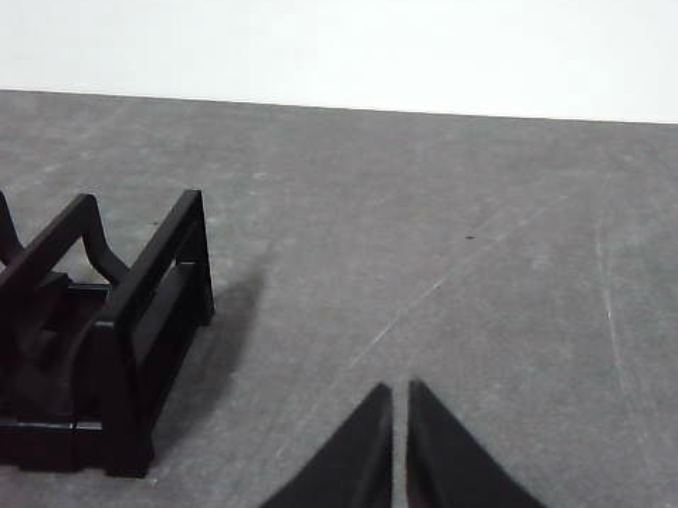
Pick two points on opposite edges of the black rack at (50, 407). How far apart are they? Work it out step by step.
Physical span ~ 12.7 cm
Opposite edges: (73, 200), (73, 470)
Apparent span = 470 - 200 = 270 px
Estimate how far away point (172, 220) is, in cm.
30.3
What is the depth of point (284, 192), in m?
0.518
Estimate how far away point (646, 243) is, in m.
0.477
